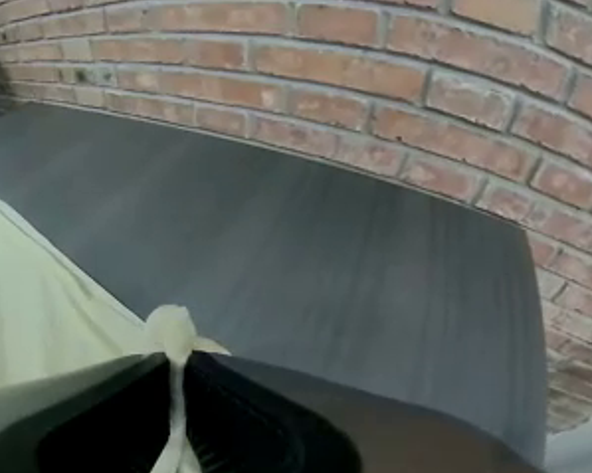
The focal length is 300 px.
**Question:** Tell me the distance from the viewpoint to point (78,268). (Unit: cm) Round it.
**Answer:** 28 cm

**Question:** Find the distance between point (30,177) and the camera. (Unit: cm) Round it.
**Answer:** 37 cm

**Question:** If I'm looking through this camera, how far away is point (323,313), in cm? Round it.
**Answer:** 31 cm

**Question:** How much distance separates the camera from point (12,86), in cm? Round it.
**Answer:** 57 cm

